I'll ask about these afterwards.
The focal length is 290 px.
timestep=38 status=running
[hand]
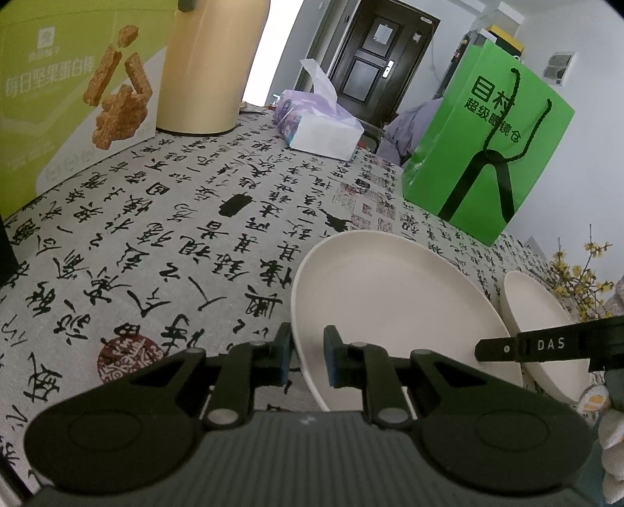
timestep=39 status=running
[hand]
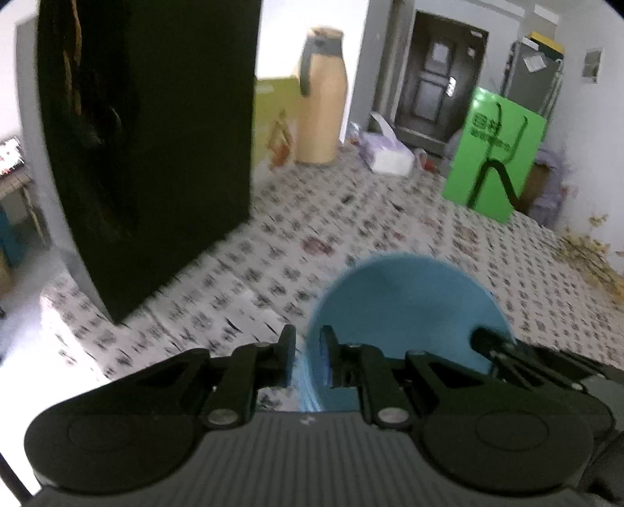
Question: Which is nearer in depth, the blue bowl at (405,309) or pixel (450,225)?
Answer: blue bowl at (405,309)

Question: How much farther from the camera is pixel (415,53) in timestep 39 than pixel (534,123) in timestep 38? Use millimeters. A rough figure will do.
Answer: 3475

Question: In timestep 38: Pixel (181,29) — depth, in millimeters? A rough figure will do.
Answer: 229

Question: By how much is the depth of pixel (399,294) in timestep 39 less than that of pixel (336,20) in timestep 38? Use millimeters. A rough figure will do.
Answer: 2759

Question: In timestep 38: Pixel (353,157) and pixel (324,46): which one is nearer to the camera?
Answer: pixel (353,157)

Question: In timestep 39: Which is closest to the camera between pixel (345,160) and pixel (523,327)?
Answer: pixel (523,327)

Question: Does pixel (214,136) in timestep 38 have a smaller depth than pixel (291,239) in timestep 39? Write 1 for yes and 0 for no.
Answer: 1

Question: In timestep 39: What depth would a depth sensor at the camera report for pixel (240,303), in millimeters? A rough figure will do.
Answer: 324

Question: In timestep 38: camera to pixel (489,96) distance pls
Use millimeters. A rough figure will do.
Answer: 296

